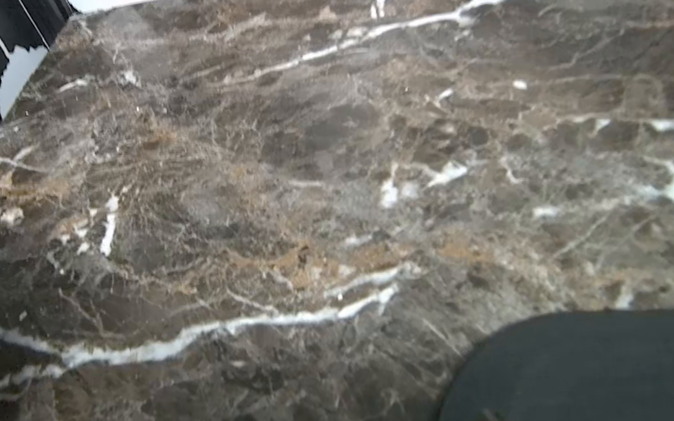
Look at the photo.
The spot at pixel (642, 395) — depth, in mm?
159 millimeters

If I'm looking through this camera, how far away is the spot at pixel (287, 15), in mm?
332 millimeters

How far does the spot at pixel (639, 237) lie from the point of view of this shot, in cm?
19.5 centimeters

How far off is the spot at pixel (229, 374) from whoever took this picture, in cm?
16.5 centimeters

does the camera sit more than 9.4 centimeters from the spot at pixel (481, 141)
Yes

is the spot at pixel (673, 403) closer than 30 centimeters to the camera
Yes

